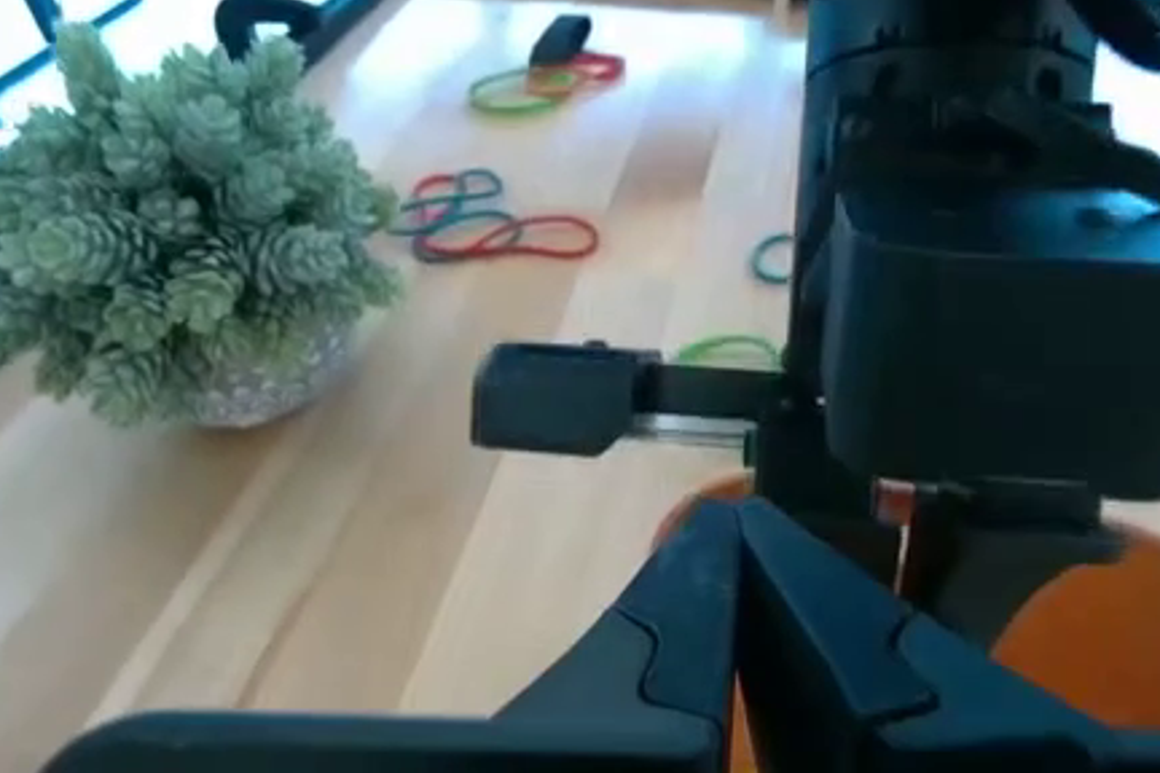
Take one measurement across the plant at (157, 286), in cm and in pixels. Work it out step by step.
True span ≈ 12.2 cm
Edges: (150, 419), (170, 54)
Apparent span = √((170 − 150)² + (419 − 54)²) = 366 px
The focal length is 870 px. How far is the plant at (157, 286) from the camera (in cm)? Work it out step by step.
Distance from the camera = focal length × true span / apparent span = 870 × 12.2 / 366 = 29.0 cm
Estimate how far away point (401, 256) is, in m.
0.440
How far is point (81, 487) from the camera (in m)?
0.336
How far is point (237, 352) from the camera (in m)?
0.292
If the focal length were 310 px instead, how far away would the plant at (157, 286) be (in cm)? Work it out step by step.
Distance from the camera = focal length × true span / apparent span = 310 × 12.2 / 366 = 10.3 cm
